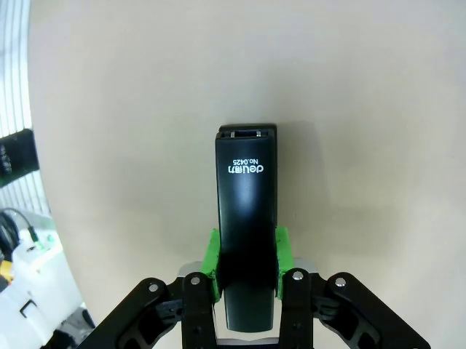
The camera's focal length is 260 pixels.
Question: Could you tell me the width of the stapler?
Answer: 2.8 cm

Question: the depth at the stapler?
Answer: 12.3 cm

